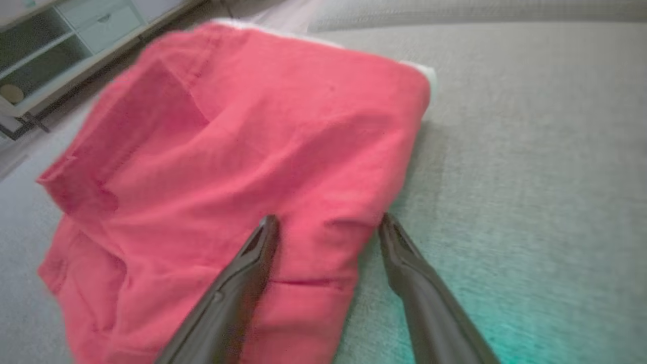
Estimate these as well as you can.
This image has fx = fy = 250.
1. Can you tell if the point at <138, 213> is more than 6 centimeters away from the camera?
yes
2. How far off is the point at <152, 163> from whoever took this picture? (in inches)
4.3 inches
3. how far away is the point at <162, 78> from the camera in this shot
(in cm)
11.5 centimeters
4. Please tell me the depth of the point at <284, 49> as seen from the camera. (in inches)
4.9 inches
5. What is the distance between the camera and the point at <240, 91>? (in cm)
11.7 centimeters
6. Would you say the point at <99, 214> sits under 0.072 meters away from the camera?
no
